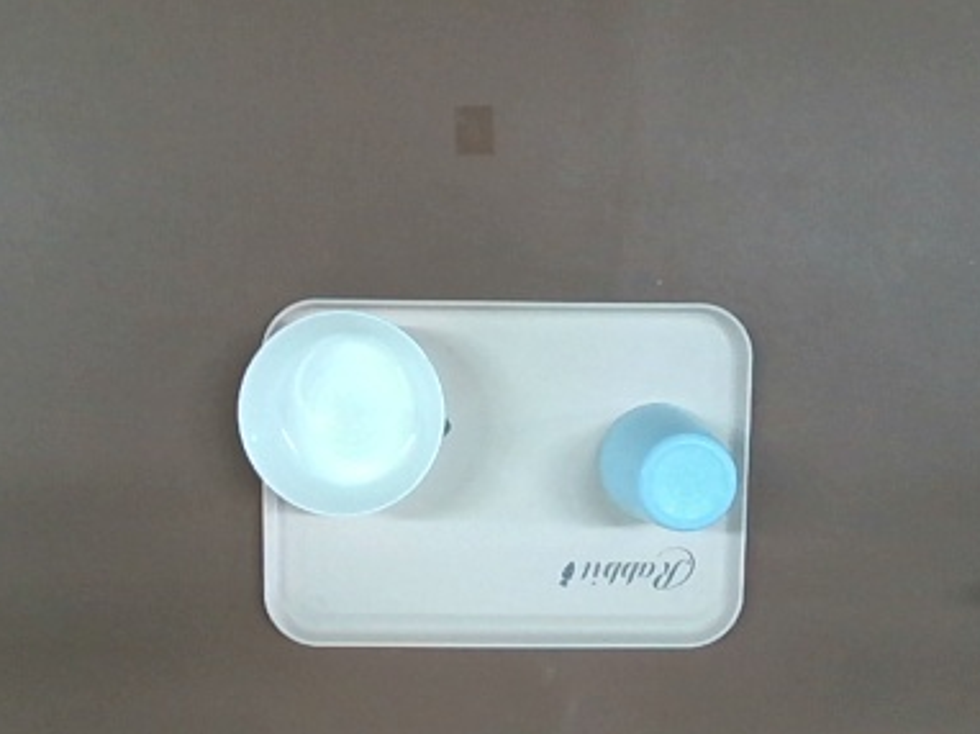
<question>If I push the light blue cup from its right side, will it move away from the centre or toward the centre of the photo?
Options: away from the centre | toward the centre</question>
<answer>toward the centre</answer>
<question>Turning the photo upside down by flipping it top to bottom, on which side would the light blue cup appear, right or left?
Options: right | left</question>
<answer>right</answer>
